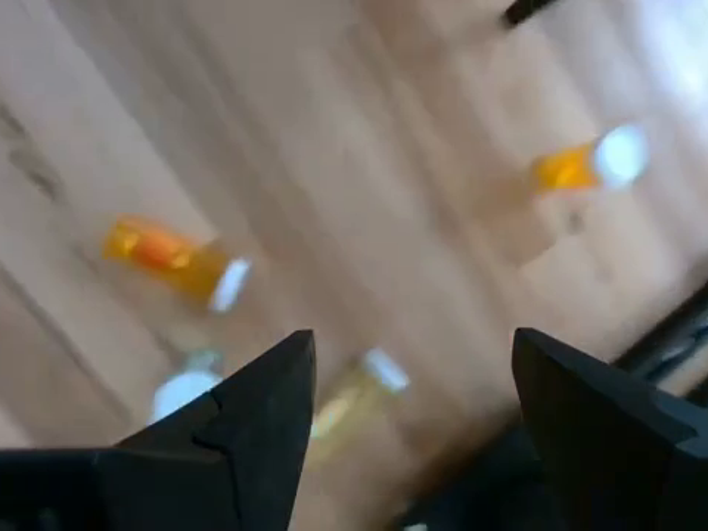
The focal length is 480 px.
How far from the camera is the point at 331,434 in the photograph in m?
0.273

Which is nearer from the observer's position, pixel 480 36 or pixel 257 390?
pixel 257 390

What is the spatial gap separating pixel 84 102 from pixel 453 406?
0.259 metres

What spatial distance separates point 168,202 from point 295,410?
19.2 centimetres

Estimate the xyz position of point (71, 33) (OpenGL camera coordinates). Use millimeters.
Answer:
(-137, 112, -235)

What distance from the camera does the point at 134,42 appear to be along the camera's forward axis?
0.241 m

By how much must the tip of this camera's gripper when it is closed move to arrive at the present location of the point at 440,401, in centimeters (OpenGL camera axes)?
(3.7, -6.4, -17.7)

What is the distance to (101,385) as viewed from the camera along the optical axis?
9.74 inches

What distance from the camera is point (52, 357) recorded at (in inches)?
9.54

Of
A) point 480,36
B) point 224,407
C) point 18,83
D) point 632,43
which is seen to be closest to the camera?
point 224,407

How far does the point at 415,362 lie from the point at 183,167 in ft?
0.548

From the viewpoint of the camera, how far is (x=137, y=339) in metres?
0.250

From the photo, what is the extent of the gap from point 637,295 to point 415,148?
181mm

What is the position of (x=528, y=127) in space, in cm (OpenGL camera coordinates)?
(10.7, 8.4, -28.7)

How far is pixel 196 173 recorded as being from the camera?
25.1cm

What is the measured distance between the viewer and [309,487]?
0.273 m

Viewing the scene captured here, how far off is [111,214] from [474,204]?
197mm

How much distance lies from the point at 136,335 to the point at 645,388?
0.237m

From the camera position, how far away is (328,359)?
271mm

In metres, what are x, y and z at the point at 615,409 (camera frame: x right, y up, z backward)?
(0.038, -0.021, -0.067)

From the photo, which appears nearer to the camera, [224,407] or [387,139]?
[224,407]

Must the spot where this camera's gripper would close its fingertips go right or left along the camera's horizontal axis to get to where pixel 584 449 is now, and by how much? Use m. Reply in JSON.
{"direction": "right", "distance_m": 0.022}

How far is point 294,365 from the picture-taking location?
0.086m

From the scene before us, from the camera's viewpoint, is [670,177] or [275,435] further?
[670,177]

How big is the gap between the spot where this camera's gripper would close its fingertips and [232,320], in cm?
17.1

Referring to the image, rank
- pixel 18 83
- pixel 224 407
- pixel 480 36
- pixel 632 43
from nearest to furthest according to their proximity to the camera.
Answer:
pixel 224 407, pixel 18 83, pixel 480 36, pixel 632 43

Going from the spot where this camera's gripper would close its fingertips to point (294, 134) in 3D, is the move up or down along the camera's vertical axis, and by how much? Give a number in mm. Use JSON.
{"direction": "up", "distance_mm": 89}
